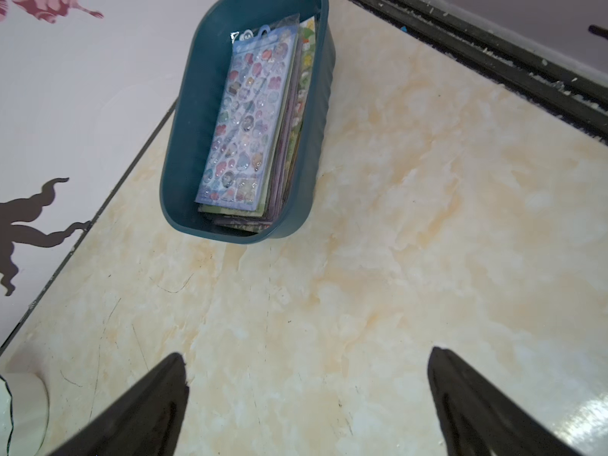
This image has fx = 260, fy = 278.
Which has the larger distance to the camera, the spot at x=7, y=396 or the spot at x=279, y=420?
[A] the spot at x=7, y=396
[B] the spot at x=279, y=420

A

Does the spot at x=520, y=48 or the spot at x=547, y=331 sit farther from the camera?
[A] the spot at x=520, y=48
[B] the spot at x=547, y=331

A

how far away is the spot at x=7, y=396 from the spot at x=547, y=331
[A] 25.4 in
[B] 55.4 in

A

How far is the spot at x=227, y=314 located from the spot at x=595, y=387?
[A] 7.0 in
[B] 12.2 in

B

